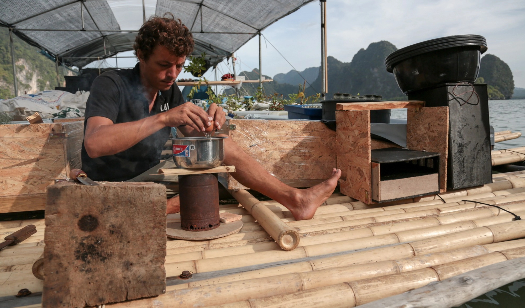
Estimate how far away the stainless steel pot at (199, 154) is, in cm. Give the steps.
Edge pixels: (172, 153), (224, 152)
Actual size ≈ 30.8 cm
Size in pixels = √((224 − 172)² + (153 − 152)²) = 52 px
Focal length ≈ 330 px
Depth = focal length × actual size ÷ size in pixels = 330 × 30.8 ÷ 52 = 195.5 cm
